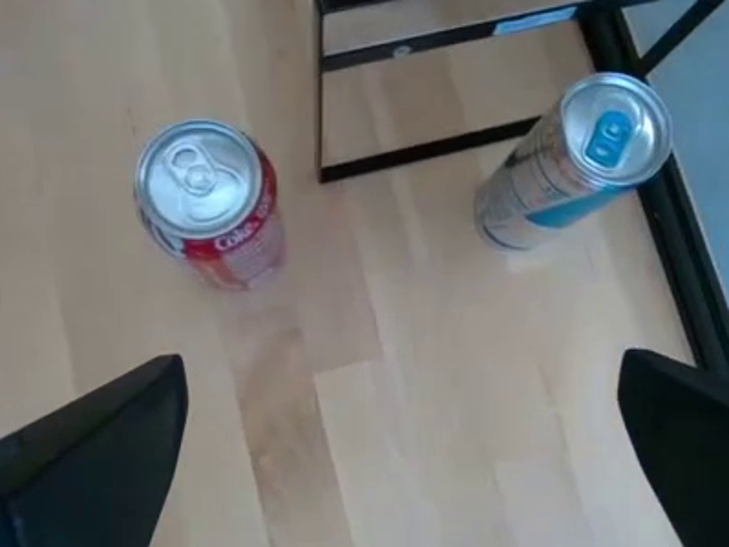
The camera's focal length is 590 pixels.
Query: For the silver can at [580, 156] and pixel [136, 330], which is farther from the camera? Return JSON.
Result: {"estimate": "pixel [136, 330]"}
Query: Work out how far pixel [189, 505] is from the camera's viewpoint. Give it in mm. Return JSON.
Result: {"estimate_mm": 345}
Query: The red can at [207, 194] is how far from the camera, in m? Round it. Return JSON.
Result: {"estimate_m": 0.26}
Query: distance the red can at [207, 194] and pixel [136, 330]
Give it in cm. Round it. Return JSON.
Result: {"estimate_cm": 14}
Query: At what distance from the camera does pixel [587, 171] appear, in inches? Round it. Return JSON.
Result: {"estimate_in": 10}
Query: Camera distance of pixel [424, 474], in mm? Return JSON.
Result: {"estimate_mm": 359}
